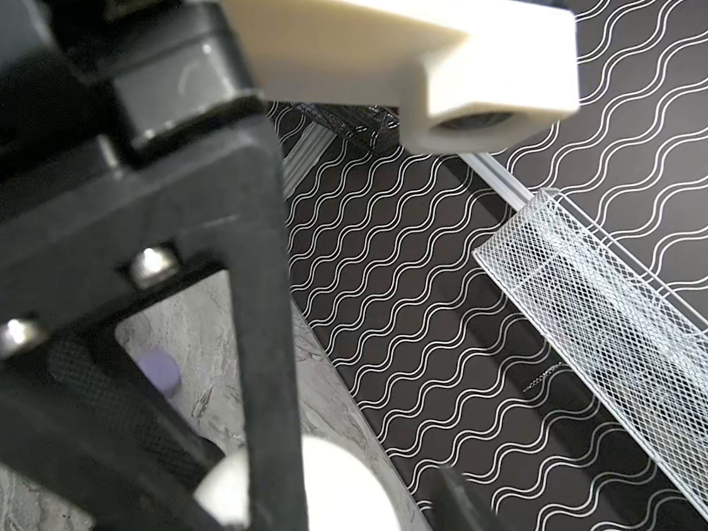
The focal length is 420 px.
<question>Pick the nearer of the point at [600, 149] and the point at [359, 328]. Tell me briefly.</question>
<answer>It looks like the point at [600, 149] is nearer.</answer>
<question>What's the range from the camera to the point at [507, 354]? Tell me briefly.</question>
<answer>That's 669 mm.</answer>
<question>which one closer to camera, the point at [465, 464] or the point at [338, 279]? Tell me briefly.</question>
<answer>That would be the point at [465, 464].</answer>
